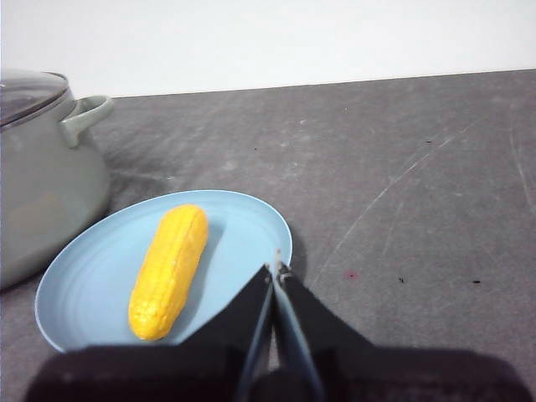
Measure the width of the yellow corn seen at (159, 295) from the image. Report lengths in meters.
0.037 meters
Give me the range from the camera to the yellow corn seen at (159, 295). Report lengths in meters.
0.260 meters
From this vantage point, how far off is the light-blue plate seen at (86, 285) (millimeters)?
316 millimeters
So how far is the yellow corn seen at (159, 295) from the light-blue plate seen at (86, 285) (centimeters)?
9.6 centimeters
